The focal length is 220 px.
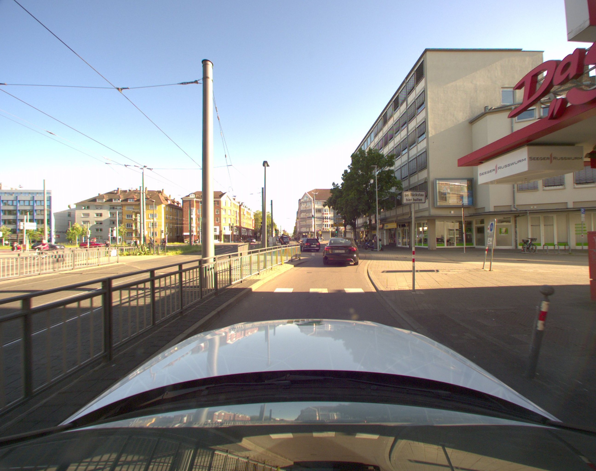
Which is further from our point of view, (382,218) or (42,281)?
(382,218)

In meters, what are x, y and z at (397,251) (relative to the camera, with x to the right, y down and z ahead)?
(9.52, 1.65, 22.22)

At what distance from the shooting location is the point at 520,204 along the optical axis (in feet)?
64.4

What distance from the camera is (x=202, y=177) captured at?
6375mm

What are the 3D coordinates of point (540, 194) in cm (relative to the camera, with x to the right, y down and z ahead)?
(2043, -336, 1913)

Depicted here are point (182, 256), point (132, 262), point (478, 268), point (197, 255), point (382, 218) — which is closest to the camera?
point (478, 268)

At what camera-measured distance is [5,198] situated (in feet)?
257

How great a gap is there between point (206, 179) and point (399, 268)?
8.77 meters

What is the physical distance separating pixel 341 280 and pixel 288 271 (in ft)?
9.19

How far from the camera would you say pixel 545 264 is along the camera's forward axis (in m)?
11.4

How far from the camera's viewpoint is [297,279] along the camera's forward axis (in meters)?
7.87

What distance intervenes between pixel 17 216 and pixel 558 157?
12883 cm

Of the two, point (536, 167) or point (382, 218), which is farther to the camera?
point (382, 218)

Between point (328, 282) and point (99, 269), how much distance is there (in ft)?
36.8

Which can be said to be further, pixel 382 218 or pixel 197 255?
pixel 382 218

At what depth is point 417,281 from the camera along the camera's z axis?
7.20 metres

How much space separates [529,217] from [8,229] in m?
112

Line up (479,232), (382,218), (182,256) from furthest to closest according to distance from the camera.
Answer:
(382,218) > (479,232) > (182,256)

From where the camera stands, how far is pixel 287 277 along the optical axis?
824 cm

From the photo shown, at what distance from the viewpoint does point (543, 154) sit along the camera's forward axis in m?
4.66

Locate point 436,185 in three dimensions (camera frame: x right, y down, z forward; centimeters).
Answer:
(1298, -467, 2149)

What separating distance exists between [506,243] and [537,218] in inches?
122

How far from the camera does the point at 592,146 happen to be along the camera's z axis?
15.4 feet
